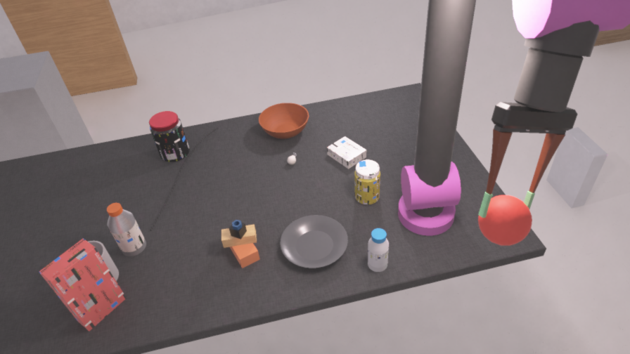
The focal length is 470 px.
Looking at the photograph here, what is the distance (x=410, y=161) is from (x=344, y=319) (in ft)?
3.093

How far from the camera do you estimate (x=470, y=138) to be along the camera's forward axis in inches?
108.32

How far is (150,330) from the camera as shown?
94.9cm

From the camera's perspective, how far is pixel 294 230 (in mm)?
1100

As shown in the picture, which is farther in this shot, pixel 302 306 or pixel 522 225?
pixel 302 306

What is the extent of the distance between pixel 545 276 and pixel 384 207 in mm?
1266

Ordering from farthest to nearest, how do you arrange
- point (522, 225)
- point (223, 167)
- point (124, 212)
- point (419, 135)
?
1. point (223, 167)
2. point (124, 212)
3. point (419, 135)
4. point (522, 225)

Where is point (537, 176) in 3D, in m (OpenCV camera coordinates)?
(0.311, 0.000, 0.657)

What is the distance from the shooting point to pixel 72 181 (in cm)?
130.0

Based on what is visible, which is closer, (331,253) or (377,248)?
(377,248)

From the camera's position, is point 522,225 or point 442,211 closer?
point 522,225

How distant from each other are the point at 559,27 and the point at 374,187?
62.7 centimetres

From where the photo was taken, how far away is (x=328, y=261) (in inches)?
40.31

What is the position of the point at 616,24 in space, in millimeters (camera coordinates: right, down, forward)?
(351, -178, 548)

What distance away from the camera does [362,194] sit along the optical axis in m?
1.134

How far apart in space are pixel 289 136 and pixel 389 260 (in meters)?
0.489

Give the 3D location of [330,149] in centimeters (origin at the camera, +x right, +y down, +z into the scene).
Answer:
(4.3, -7.4, 128.4)

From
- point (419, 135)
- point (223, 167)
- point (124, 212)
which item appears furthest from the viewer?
point (223, 167)

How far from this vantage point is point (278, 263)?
1.049m

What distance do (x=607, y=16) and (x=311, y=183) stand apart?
80.2 centimetres

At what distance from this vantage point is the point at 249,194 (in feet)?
3.986

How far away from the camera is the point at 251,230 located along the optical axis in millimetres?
1052

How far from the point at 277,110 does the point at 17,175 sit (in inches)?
29.87
